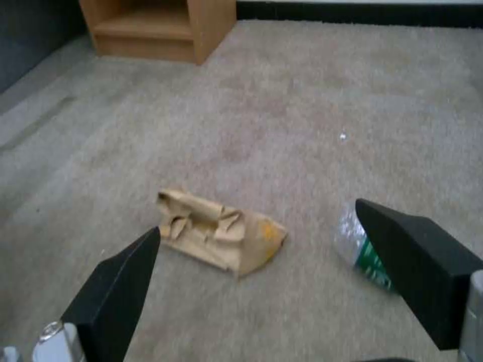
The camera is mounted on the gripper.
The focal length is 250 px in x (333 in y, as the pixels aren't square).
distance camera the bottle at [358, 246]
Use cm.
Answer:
Approximately 27.7 cm
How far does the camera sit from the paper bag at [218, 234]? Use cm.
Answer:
Approximately 30.2 cm
